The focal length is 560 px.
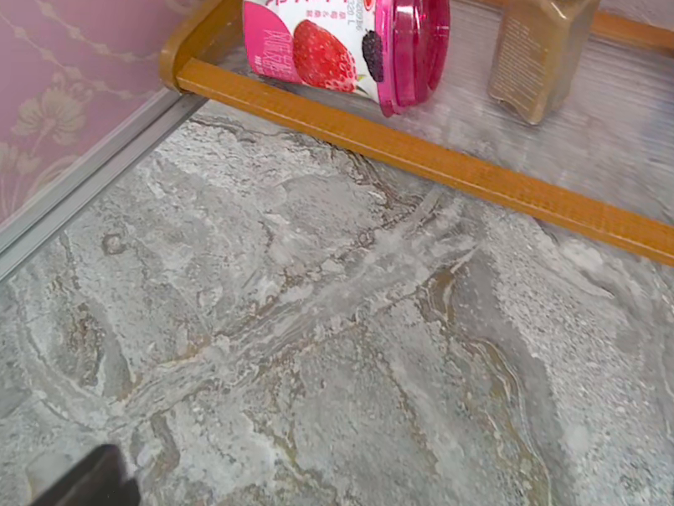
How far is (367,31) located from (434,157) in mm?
80

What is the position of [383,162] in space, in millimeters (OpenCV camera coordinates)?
(30, -53, 342)

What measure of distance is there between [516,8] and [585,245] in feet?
0.436

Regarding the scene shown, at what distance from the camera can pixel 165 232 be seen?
1.071ft

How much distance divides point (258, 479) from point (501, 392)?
11.6 cm

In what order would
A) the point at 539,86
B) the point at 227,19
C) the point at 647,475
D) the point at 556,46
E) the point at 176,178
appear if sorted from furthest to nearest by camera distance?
the point at 227,19 → the point at 176,178 → the point at 539,86 → the point at 556,46 → the point at 647,475

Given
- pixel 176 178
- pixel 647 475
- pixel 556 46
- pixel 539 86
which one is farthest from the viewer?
pixel 176 178

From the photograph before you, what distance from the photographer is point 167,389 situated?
28.7cm

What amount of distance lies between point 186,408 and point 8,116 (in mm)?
197

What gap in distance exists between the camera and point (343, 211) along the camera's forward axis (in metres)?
0.329

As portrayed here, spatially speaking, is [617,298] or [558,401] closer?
[558,401]

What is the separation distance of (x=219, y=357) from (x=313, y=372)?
46 mm

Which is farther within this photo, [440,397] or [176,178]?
[176,178]

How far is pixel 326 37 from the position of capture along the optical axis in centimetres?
31.2

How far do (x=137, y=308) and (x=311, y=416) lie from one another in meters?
0.102

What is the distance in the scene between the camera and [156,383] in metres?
0.289

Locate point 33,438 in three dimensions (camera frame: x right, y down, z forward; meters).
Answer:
(-0.129, 0.072, 0.281)

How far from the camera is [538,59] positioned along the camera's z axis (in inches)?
11.80

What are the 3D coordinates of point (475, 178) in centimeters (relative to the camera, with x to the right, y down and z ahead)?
(8.1, -4.1, 31.9)

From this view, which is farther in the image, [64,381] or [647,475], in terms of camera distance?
[64,381]

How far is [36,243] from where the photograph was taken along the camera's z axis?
32.6 cm

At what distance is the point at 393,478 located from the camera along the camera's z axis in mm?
265

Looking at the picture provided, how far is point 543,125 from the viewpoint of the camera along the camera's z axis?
1.157 feet
